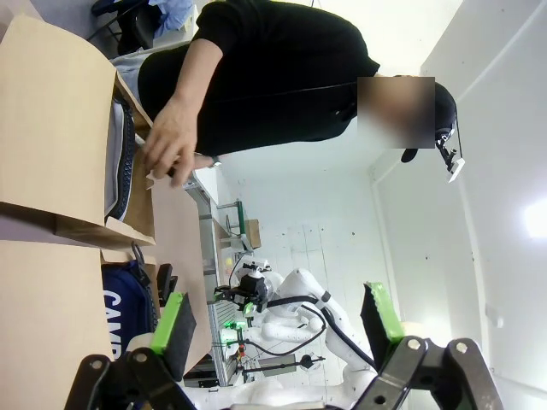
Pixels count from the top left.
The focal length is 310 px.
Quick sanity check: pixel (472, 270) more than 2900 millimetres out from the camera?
no
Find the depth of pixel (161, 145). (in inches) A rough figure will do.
Approximately 19 inches.
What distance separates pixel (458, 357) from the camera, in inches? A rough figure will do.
Looks like 3 inches.
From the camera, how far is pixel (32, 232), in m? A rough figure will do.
0.29 metres, roughly.
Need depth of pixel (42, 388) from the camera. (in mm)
Roughly 189 millimetres from the viewpoint.
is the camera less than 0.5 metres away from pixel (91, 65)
yes
